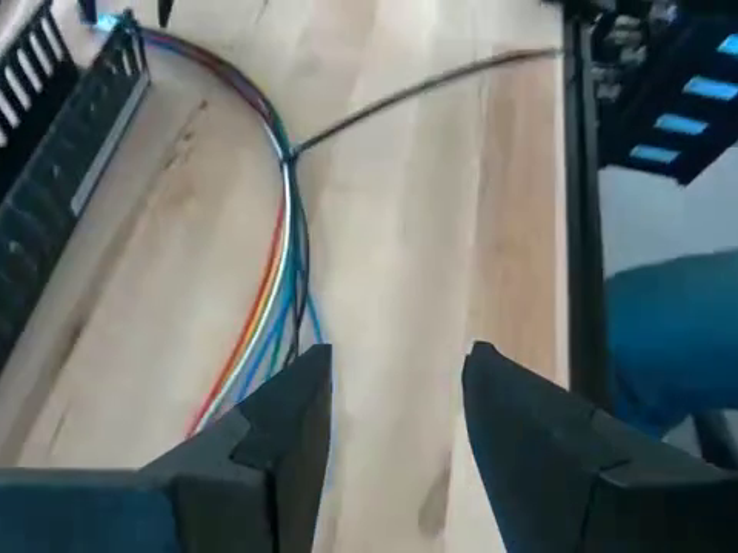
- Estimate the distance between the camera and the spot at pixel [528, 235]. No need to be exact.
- Close to 29 centimetres.
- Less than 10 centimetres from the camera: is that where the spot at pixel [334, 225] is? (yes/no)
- no
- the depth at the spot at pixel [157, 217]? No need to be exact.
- 26 centimetres or so.
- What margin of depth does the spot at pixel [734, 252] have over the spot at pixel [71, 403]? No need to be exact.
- About 26 centimetres.
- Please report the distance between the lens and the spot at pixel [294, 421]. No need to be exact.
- 7 centimetres, roughly.
